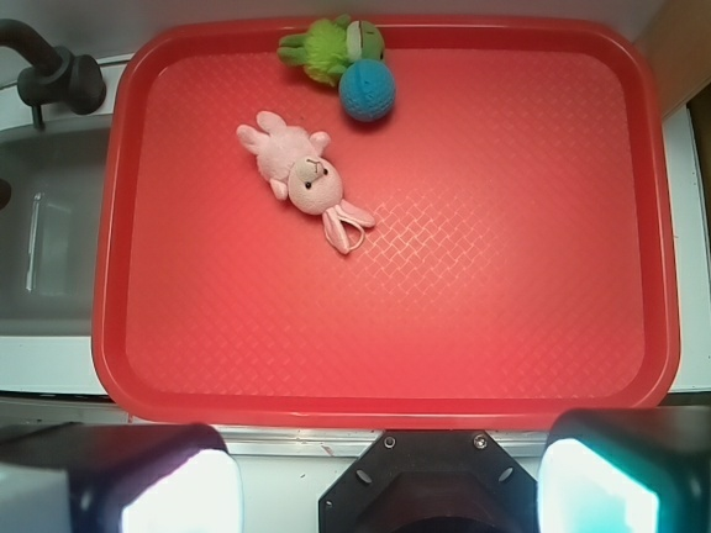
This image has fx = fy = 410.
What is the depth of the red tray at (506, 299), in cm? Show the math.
True size ≈ 44.8 cm
Edge pixels: (102, 219), (669, 224)
Size in the image = √((669 − 102)² + (224 − 219)²) = 567 px
Depth = focal length × true size / size in the image = 410 × 44.8 / 567 = 32.4 cm
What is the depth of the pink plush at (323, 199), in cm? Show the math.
True size ≈ 12.8 cm
Edge pixels: (266, 111), (356, 249)
Size in the image = √((356 − 266)² + (249 − 111)²) = 165 px
Depth = focal length × true size / size in the image = 410 × 12.8 / 165 = 31.8 cm
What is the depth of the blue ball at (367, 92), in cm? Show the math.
True size ≈ 4.6 cm
Edge pixels: (367, 59), (367, 121)
Size in the image = 121 − 59 = 62 px
Depth = focal length × true size / size in the image = 410 × 4.6 / 62 = 30.4 cm
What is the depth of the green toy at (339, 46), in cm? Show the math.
True size ≈ 6.9 cm
Edge pixels: (299, 66), (377, 28)
Size in the image = √((377 − 299)² + (66 − 28)²) = 87 px
Depth = focal length × true size / size in the image = 410 × 6.9 / 87 = 32.5 cm
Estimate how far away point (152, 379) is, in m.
0.315
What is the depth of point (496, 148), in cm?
32.6
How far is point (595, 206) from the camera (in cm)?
32.2
